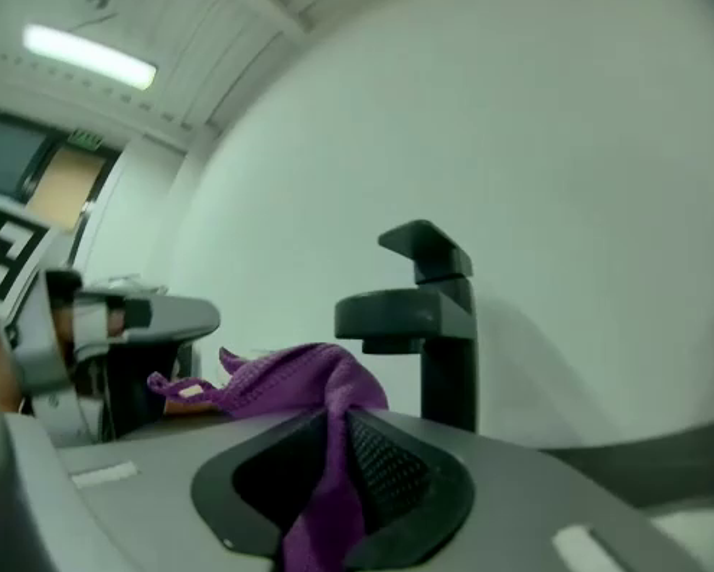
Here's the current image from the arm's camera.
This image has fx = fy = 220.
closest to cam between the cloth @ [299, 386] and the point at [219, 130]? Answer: the cloth @ [299, 386]
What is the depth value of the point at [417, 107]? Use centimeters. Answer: about 32 cm
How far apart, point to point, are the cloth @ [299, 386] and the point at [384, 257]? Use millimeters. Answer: about 217 mm
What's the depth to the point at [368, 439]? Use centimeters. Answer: about 8 cm
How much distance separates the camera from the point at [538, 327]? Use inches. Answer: about 7 in
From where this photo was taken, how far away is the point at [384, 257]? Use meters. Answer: about 0.29 m
